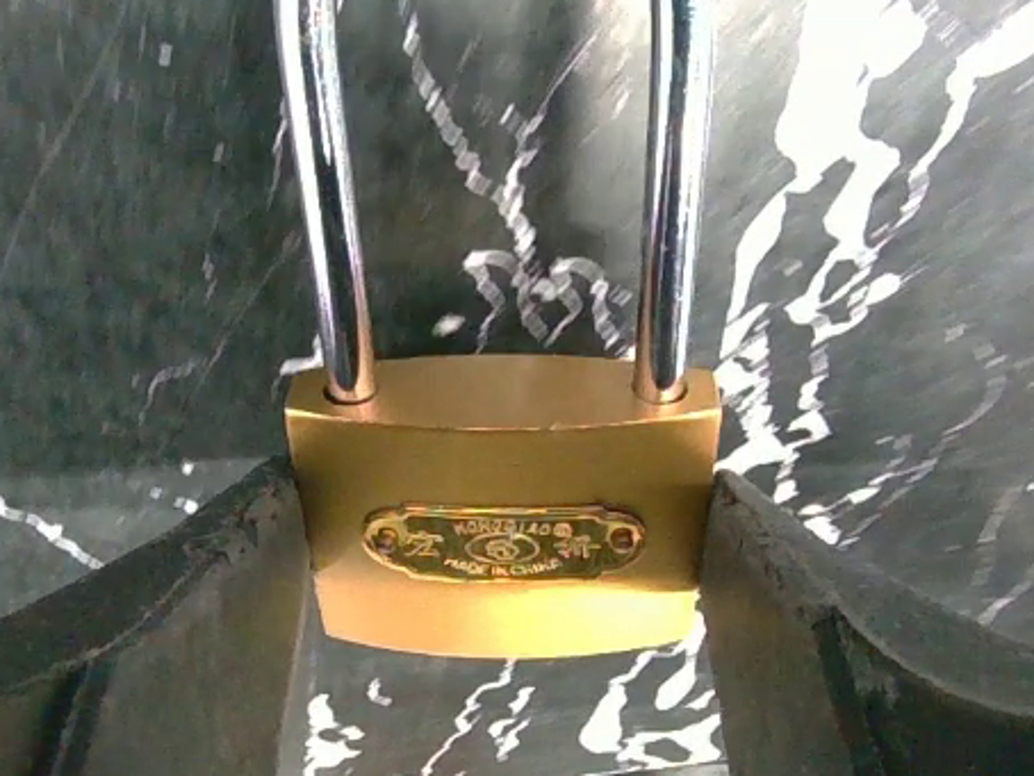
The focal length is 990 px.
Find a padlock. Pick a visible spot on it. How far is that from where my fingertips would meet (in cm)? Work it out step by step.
Where the fingertips would meet: pixel (504, 484), depth ≈ 14.9 cm
Padlock: pixel (499, 469), depth ≈ 12.7 cm
Ahead = object depth - fingertip depth = 12.7 - 14.9 = -2.2 cm
Right of the fingertips ≈ 0.0 cm
Down from the fingertips ≈ -0.4 cm
Straight-line distance = sqrt(ahead^2 + right^2 + down^2) = sqrt((-2.2)^2 + 0.0^2 + (-0.4)^2) = 2.2 cm
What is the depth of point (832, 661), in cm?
7.9
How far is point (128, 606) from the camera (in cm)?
8.9
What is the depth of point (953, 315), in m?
0.170
